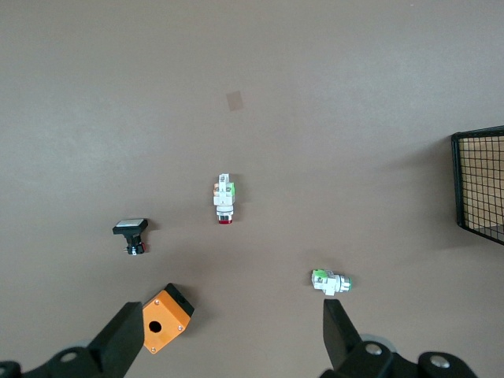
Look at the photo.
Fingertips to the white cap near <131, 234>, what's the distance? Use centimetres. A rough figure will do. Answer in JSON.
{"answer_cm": 40}

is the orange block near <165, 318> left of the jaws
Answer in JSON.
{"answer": true}

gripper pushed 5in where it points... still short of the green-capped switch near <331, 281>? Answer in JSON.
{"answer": true}

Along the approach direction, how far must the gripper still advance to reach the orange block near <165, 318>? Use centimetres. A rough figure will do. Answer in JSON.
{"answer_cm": 32}

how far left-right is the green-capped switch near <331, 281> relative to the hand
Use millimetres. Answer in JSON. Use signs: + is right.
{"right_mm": 137}

